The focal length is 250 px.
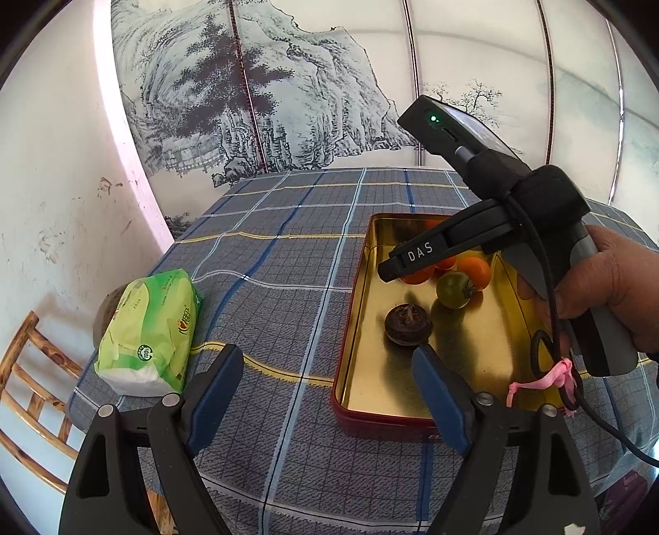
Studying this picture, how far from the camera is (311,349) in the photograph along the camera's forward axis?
8.67 inches

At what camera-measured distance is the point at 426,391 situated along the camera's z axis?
90 millimetres

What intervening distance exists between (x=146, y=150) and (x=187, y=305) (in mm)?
838

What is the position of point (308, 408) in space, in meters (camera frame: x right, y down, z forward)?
(-0.015, 0.099, 0.177)

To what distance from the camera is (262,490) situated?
0.414 ft

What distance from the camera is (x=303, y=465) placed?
14.2 cm

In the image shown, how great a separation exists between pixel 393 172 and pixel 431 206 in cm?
21.3

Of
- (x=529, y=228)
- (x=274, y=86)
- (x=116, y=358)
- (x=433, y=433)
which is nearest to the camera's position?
(x=529, y=228)

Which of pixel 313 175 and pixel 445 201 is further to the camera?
pixel 313 175

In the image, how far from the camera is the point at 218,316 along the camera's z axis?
234 mm

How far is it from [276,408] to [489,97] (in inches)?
35.74

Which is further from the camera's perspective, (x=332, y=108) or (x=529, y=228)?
(x=332, y=108)

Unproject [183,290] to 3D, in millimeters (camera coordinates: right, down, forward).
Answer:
(-153, 12, 238)

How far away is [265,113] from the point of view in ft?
2.047

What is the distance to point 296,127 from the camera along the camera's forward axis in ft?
2.157

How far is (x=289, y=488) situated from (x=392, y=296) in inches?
7.94

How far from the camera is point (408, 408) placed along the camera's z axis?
6.49 inches
